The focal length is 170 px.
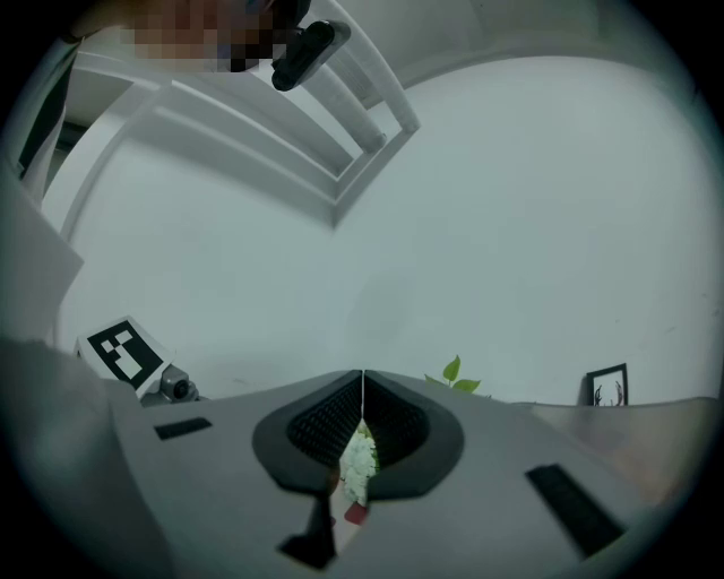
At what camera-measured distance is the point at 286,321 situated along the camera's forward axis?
21.42 inches

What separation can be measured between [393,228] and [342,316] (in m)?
0.376

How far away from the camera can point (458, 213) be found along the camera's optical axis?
0.448 m

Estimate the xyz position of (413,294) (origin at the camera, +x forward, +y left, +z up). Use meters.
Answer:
(0.500, -0.155, -0.028)

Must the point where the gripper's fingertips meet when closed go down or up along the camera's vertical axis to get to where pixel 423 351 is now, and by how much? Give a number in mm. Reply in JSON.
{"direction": "down", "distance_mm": 136}

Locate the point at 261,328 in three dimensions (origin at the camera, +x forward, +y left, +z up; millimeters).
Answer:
(474, 310, -135)

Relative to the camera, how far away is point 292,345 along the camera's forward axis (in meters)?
0.547

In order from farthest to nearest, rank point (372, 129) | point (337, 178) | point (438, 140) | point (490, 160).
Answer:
point (337, 178) → point (372, 129) → point (438, 140) → point (490, 160)

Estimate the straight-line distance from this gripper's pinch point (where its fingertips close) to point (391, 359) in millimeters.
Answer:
449

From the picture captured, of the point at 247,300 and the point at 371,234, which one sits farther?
the point at 371,234

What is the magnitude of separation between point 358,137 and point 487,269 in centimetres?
75.9

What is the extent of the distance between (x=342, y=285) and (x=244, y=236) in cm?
38.8

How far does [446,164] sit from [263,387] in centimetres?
95.6

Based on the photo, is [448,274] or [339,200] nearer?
[448,274]

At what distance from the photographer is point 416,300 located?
49.0 cm

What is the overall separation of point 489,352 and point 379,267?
417mm

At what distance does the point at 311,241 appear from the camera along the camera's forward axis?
26.20 inches

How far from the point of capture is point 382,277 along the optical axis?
1.869 ft

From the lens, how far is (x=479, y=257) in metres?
0.403

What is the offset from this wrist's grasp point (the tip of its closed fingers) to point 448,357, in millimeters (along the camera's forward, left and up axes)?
(304, -241, -144)

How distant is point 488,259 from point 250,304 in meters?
0.685

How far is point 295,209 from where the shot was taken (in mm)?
615

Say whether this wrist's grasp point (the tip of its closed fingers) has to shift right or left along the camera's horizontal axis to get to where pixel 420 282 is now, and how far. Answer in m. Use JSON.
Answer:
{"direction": "right", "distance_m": 0.181}

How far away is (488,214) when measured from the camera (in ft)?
1.303

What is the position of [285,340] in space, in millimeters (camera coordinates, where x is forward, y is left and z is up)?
(529, 257, -188)

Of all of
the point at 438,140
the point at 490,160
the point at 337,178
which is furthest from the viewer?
the point at 337,178

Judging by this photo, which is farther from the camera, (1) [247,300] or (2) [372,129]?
(2) [372,129]
